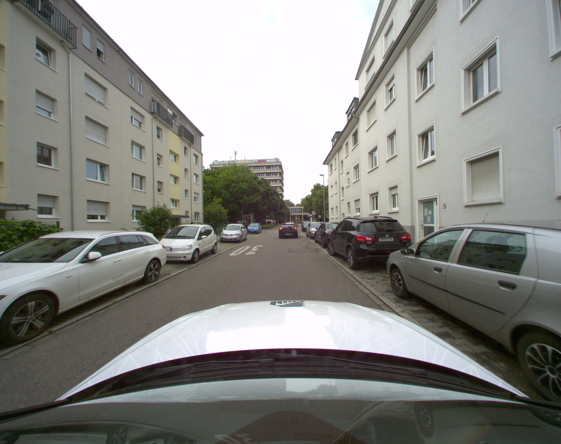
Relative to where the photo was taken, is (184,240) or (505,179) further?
(184,240)

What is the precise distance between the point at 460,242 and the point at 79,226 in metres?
18.3

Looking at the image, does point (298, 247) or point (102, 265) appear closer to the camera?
point (102, 265)

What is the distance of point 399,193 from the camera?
37.5ft

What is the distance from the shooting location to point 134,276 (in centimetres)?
519

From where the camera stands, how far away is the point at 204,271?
23.0 ft

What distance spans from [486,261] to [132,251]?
6.82 meters

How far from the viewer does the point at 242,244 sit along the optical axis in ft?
52.4

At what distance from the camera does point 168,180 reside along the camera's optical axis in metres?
23.2

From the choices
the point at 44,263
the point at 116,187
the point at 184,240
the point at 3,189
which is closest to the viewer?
the point at 44,263

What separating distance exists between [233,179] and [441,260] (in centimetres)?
4424

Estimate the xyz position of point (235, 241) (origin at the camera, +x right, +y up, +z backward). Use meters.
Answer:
(-4.26, -1.78, -18.23)

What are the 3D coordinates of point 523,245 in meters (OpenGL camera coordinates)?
(2.23, -0.23, -1.96)

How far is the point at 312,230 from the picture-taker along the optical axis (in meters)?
17.5

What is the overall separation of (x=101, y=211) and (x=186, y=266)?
460 inches

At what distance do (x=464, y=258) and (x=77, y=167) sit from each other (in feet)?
61.9

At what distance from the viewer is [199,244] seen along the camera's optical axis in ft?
30.5

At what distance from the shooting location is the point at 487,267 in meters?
2.28

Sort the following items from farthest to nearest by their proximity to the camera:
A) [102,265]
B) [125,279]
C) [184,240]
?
1. [184,240]
2. [125,279]
3. [102,265]

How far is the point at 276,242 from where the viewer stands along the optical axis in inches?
623

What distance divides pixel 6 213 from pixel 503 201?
63.9ft

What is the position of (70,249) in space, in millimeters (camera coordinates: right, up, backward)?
(-5064, -675, -4973)
